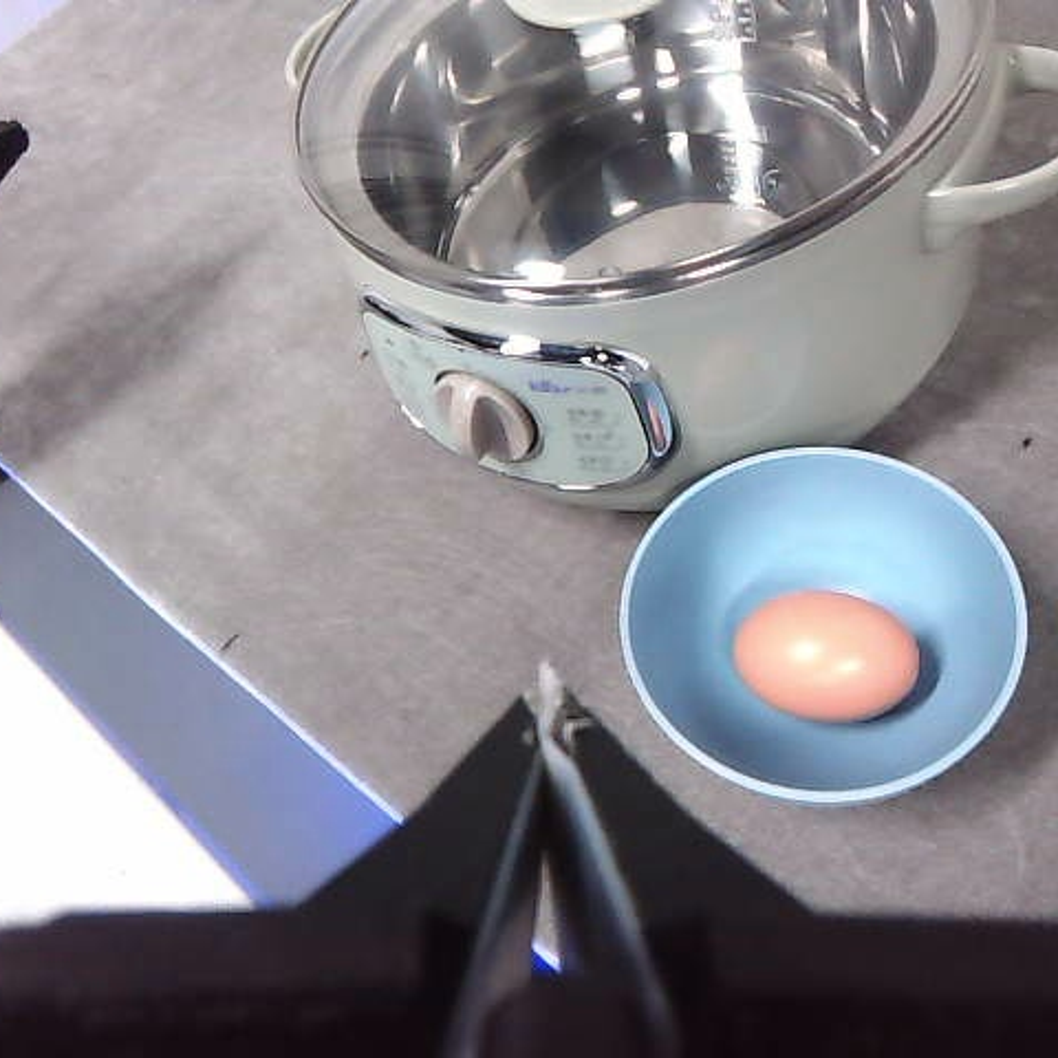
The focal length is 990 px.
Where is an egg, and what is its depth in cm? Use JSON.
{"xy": [827, 655], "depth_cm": 32.0}
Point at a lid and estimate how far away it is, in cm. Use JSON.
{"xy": [642, 122], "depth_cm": 44.9}
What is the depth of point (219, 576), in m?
0.44
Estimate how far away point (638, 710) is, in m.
0.36
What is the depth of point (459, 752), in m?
0.37
